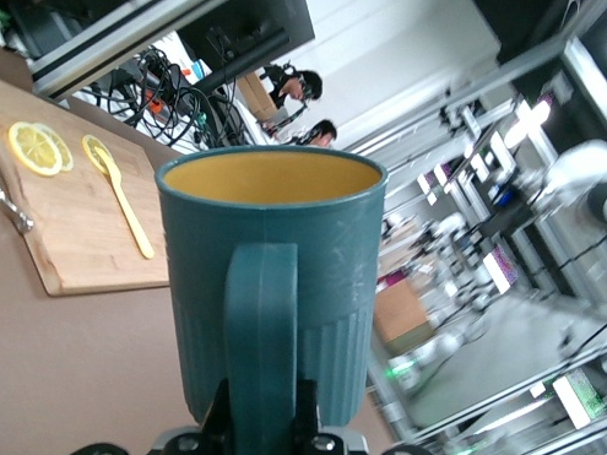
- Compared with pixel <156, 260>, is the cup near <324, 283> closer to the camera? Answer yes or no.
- yes
